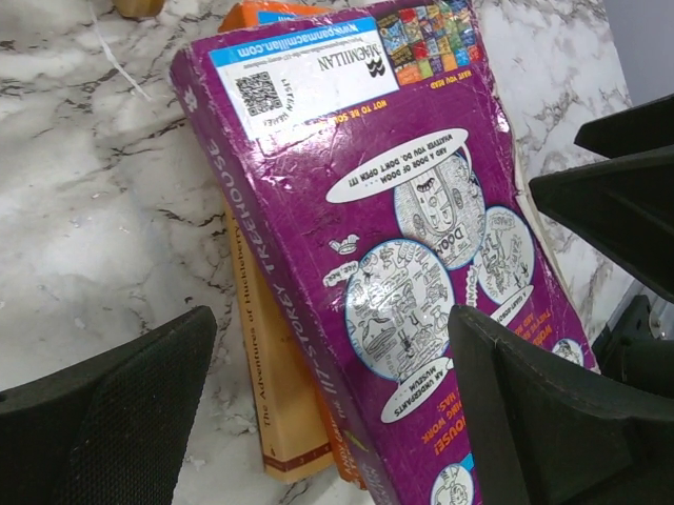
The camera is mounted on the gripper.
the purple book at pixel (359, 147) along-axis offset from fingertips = 5.7 cm
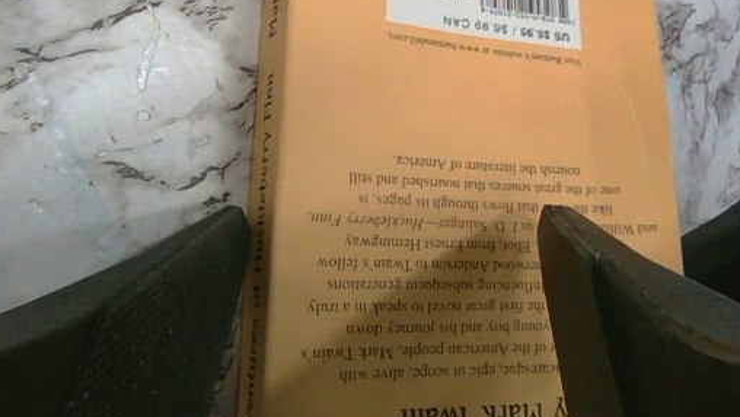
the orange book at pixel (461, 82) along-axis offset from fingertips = 3.3 cm
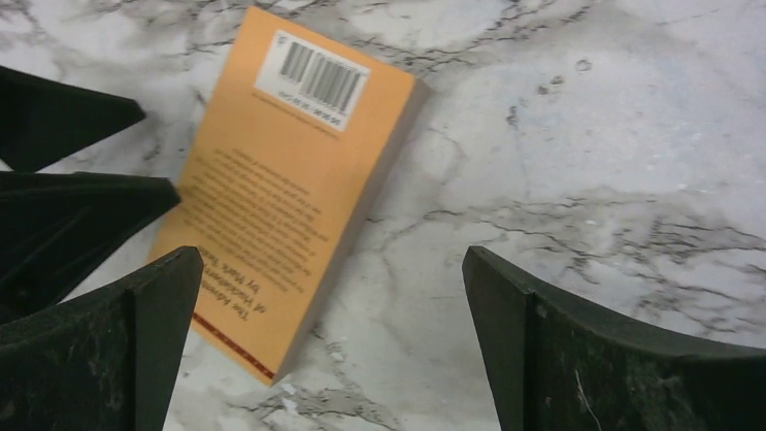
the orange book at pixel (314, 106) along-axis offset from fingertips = 9.4 cm
